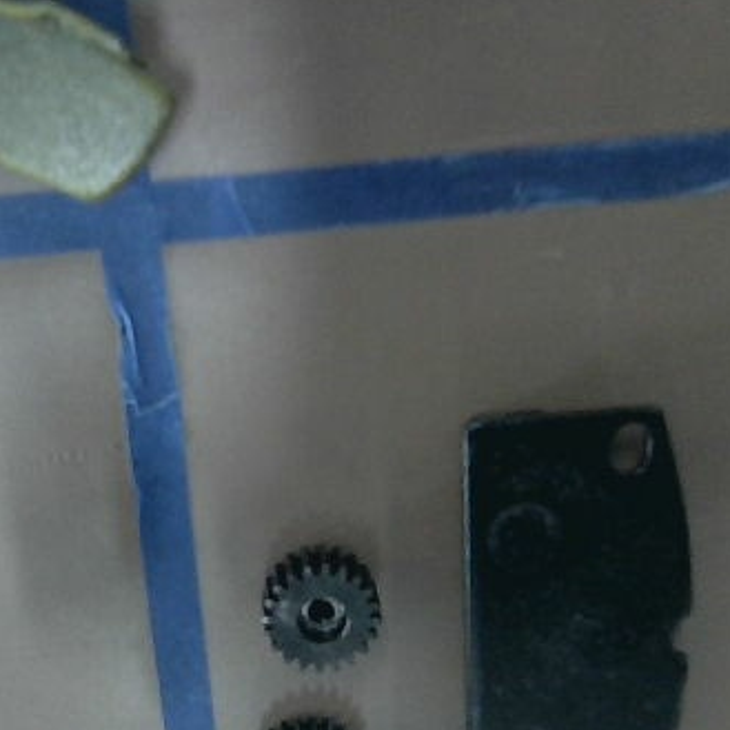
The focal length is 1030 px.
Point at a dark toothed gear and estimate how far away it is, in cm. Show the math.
Location: (318, 595)
Edges: (293, 552), (346, 660)
Span in the image = sqrt((346 - 293)^2 + (660 - 552)^2) = 120 px
Physical span: about 2.2 cm
Distance from the camera = focal length * physical span / span in the image = 1030 * 2.2 / 120 = 18.9 cm
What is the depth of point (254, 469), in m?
0.19
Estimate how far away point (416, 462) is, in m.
0.19
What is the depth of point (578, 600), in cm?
18.7
